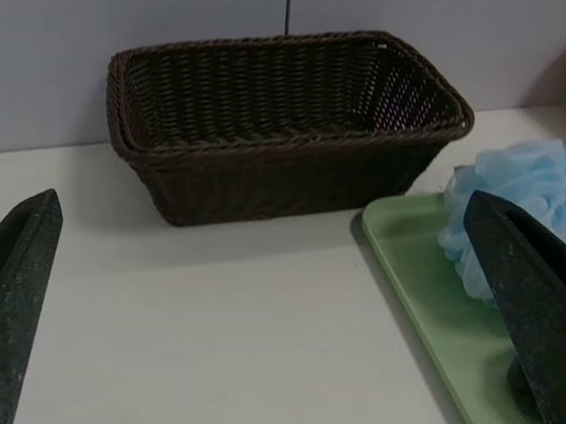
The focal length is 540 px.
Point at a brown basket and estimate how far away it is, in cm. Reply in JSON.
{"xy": [273, 126], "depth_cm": 59.9}
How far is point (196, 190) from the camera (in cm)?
44.2
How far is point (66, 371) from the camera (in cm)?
37.7
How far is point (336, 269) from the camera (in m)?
0.442
